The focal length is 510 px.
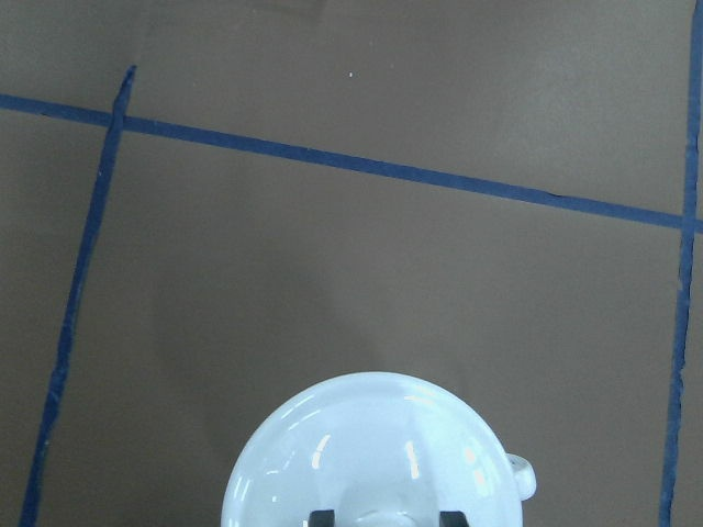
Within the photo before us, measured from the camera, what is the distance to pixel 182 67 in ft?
1.149

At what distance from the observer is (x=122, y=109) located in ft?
1.129

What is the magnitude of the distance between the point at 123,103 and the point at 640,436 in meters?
0.413

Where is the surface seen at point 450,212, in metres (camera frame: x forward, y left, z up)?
(0.349, -0.068, 0.036)

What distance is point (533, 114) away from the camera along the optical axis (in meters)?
0.360

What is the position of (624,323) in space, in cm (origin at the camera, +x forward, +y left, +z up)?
(34.7, -18.6, -3.9)

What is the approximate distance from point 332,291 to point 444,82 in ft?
0.548

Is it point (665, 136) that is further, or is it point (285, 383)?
point (665, 136)

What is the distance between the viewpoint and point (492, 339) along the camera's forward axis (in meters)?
0.340

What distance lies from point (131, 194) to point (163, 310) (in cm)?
8.0

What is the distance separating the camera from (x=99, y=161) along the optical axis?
339 mm

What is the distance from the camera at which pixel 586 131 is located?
14.22 inches

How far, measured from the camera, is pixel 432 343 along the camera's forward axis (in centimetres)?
33.8

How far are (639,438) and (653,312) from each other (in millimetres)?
85

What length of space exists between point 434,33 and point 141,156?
0.727 ft

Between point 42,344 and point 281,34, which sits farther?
point 281,34

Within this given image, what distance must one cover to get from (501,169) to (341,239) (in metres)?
0.122

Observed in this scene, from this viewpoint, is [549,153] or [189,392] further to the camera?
[549,153]

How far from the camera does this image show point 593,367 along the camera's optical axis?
0.342 metres

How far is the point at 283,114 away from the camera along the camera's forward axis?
35.0cm

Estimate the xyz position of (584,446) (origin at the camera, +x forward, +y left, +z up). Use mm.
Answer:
(336, -154, -119)
